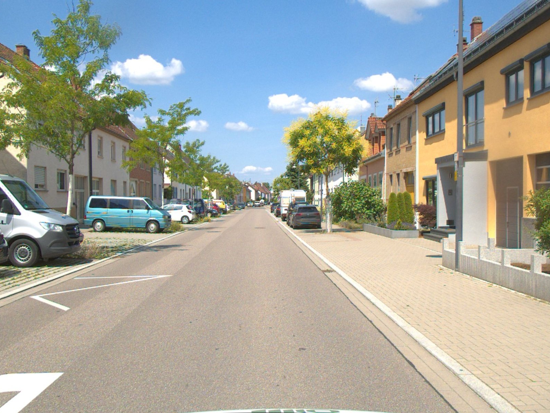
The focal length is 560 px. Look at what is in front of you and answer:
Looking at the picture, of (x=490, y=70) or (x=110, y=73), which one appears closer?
(x=110, y=73)

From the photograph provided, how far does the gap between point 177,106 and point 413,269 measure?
24.1 m

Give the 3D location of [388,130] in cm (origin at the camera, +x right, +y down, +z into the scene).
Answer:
(759, -479, 3705)

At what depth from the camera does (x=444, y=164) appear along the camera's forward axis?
21850 mm

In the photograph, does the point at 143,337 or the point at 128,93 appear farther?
the point at 128,93

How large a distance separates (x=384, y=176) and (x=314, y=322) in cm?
3199

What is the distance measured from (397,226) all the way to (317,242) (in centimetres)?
504

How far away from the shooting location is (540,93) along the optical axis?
16.2 metres

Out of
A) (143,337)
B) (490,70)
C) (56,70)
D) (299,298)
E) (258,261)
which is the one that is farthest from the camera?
(490,70)

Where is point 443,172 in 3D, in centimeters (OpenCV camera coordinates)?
(686, -130, 2266)

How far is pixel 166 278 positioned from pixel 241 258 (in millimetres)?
4393

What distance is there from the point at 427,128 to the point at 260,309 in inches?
870

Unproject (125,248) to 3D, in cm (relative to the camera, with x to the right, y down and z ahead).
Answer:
(-546, 146, 2023)

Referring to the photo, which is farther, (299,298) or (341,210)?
(341,210)

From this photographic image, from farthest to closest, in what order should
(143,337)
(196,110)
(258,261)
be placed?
(196,110) > (258,261) > (143,337)

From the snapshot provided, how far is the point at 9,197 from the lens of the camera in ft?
44.3

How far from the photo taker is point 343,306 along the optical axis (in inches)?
336

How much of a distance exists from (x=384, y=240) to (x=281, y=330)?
15.3 metres

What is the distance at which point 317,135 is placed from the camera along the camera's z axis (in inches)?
1077

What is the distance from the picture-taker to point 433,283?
1054 cm

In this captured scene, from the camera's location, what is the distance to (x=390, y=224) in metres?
27.3

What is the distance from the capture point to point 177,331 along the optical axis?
689cm

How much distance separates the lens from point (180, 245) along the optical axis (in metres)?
21.8
